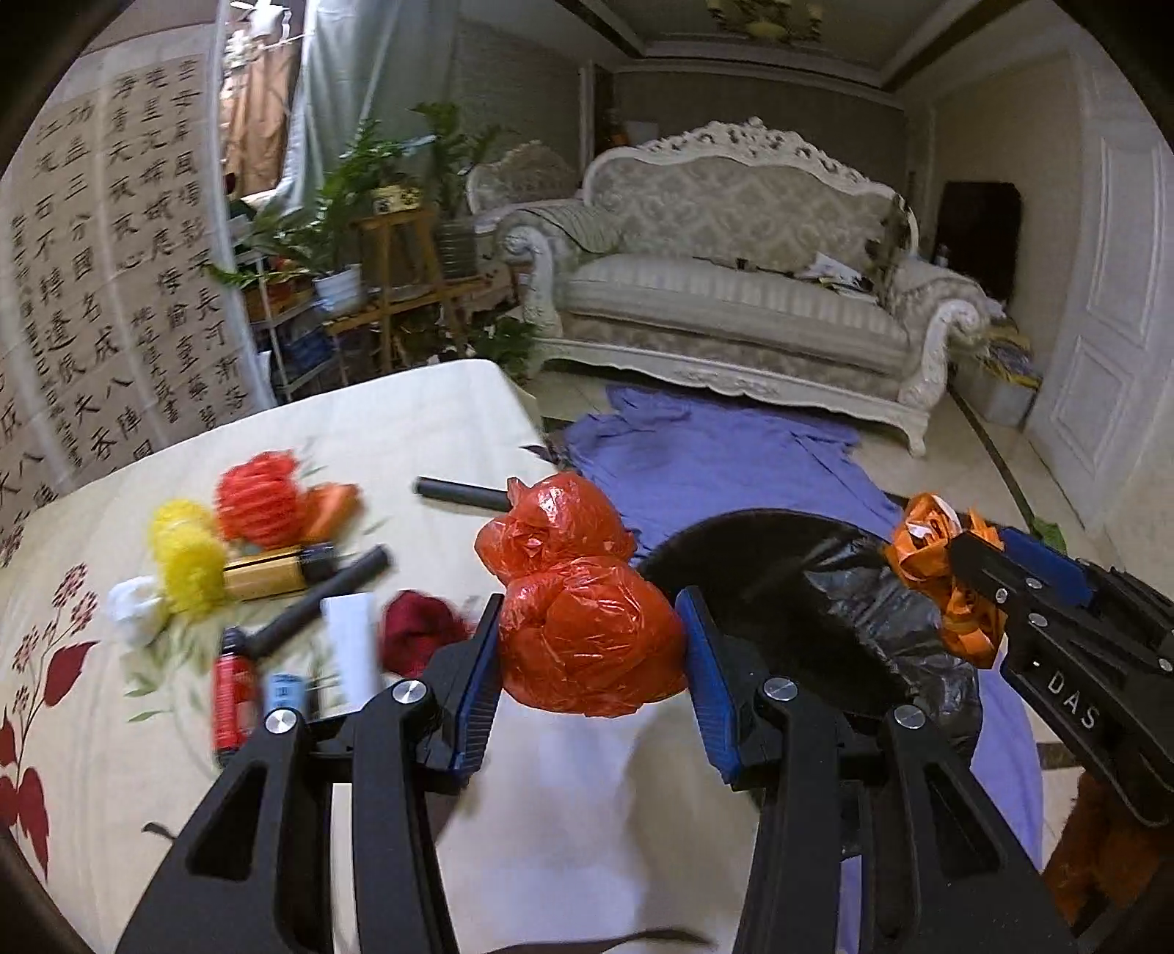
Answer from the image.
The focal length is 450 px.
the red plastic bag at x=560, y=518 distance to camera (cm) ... 12.5
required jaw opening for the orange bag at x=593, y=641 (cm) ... 4.4
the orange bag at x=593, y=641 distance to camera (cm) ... 9.9
